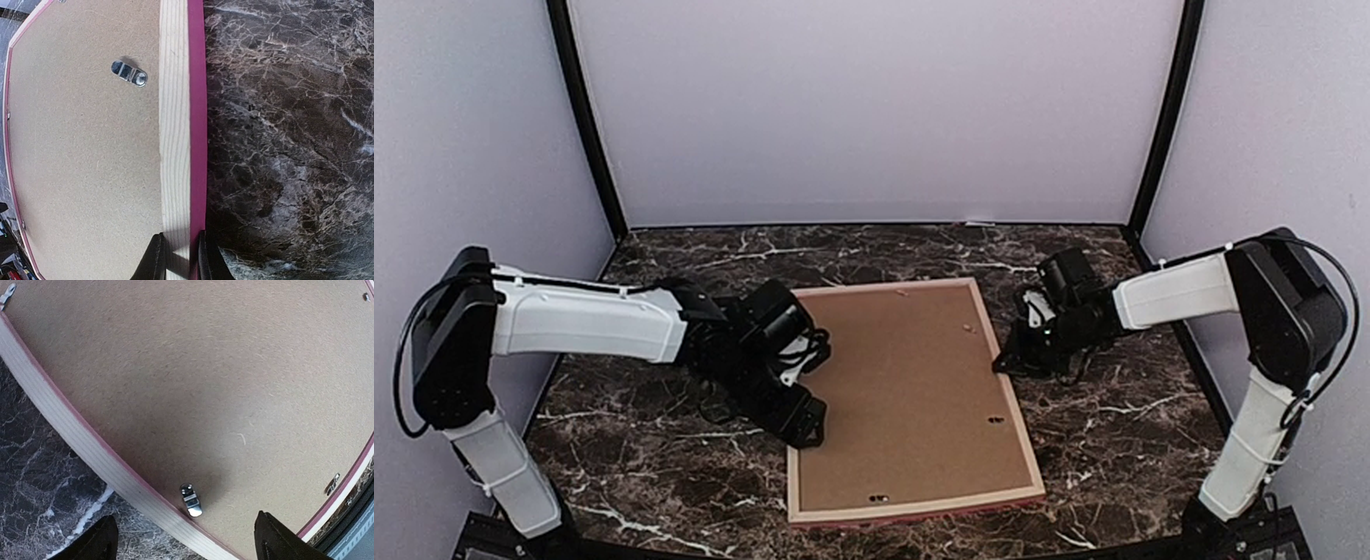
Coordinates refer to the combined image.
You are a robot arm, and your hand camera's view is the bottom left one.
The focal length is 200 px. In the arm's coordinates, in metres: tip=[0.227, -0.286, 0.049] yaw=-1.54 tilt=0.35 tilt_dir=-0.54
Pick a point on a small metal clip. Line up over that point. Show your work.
Small metal clip: pixel (191, 500)
Where the gripper would land: (179, 504)
Offset right in the image ≈ 0.008 m
Offset up in the image ≈ 0.002 m
Image right, in the arm's axes = (cos(yaw), sin(yaw)) = (cos(-1.54), sin(-1.54)) = (0.031, -1.000)
Image up, in the arm's axes = (-sin(yaw), cos(yaw)) = (1.000, 0.031)
Move = offset right × image right + offset up × image up = 0.008 × (0.031, -1.000) + 0.002 × (1.000, 0.031) = (0.002, -0.008) m
Goal = tip + move = (0.227, -0.286) + (0.002, -0.008) = (0.229, -0.294) m
Distance to move = √(0.002² + (-0.008)²) = 0.008 m
Lined up to begin with (within 0.02 m)? 0.008 < 0.02, so yes
